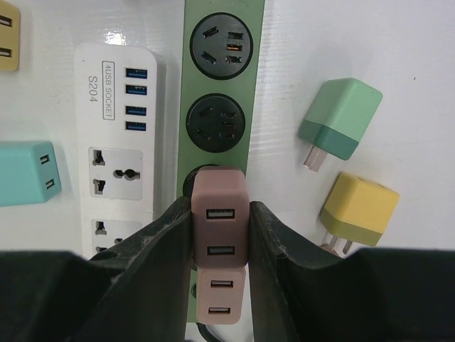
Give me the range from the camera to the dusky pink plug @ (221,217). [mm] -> 124 millimetres.
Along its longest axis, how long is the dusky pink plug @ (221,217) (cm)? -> I'd put the dusky pink plug @ (221,217) at 5.1 centimetres.
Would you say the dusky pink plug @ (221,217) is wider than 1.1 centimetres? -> yes
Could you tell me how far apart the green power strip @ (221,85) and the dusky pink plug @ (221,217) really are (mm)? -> Just about 84 millimetres.
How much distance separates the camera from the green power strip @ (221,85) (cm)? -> 16.8 centimetres from the camera.
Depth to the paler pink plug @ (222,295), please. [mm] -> I'd say 150 millimetres.
